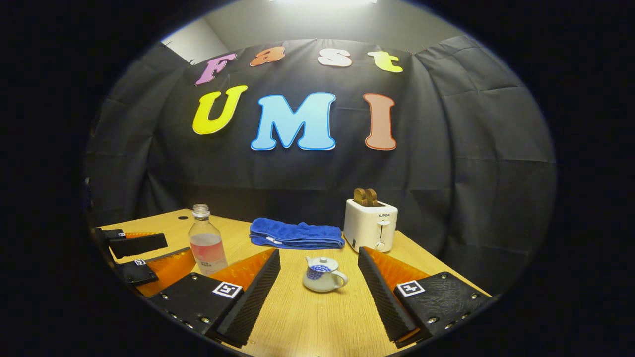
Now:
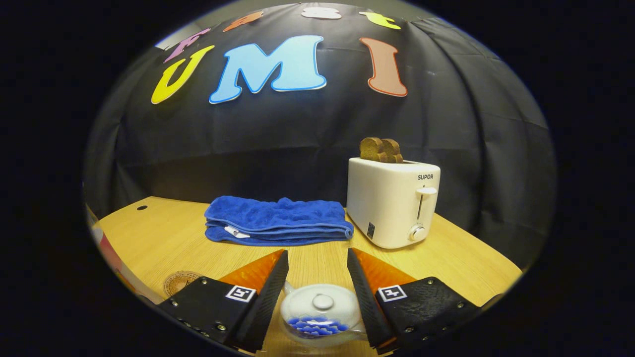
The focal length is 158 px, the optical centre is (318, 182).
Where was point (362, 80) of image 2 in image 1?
[362, 137]
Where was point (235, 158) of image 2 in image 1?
[270, 192]
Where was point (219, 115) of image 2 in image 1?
[259, 160]
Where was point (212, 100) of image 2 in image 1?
[253, 146]
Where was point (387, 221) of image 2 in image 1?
[361, 239]
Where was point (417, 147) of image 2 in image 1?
[399, 190]
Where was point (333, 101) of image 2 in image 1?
[339, 156]
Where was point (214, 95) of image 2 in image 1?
[254, 142]
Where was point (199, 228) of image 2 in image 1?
[244, 236]
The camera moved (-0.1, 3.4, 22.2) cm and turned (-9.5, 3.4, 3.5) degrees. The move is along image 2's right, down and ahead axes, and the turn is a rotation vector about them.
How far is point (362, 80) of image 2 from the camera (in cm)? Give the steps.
Same point in image 1: (362, 137)
Lens distortion: too large to triangulate
Depth ~ 37.3 cm
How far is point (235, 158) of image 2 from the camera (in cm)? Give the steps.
Same point in image 1: (270, 192)
Lens distortion: too large to triangulate
Depth ~ 39.0 cm
